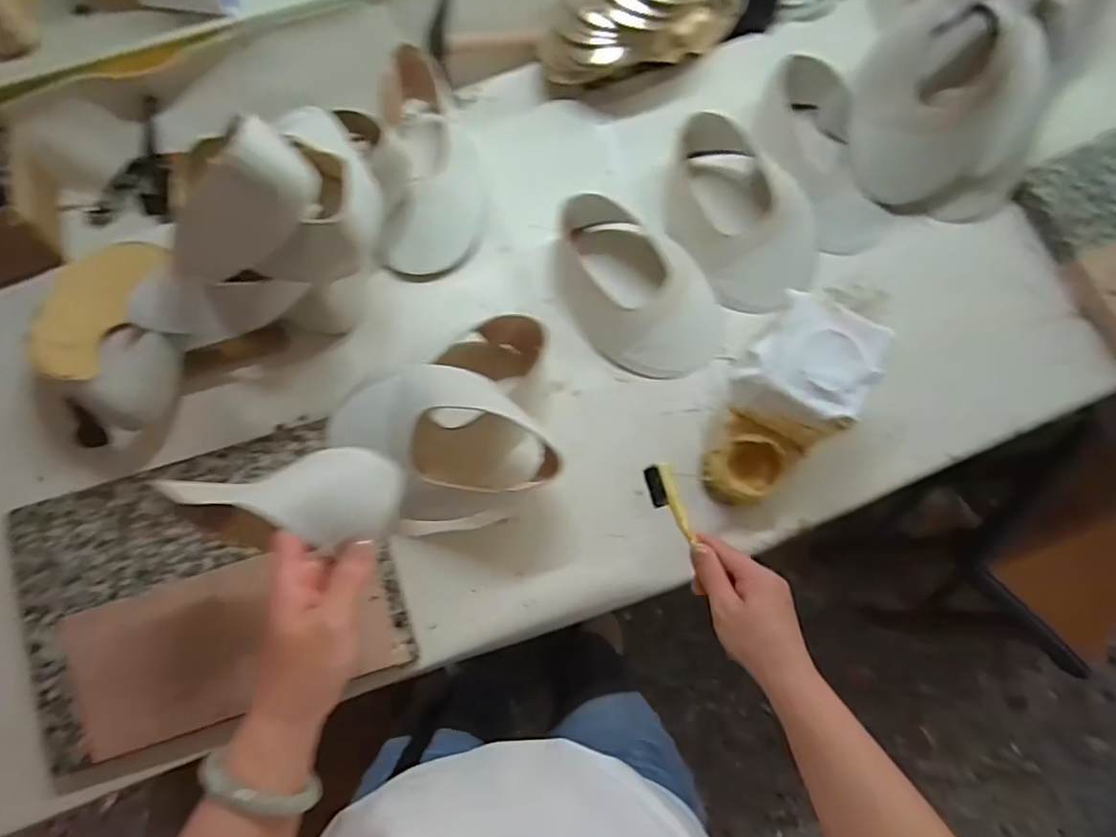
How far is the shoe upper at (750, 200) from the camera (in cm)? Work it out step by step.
Endpoints: (682, 125), (805, 290)
Physical span ≈ 24.6 cm
Span in pixels = sqrt((805 - 682)^2 + (290 - 125)^2) = 206 px
Focal length ≈ 590 px
Depth = focal length * physical span / span in pixels = 590 * 24.6 / 206 = 70.5 cm
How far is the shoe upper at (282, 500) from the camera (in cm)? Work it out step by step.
Endpoints: (192, 517), (406, 478)
Physical span ≈ 14.5 cm
Span in pixels = sqrt((406 - 192)^2 + (517 - 478)^2) = 218 px
Depth = focal length * physical span / span in pixels = 590 * 14.5 / 218 = 39.2 cm
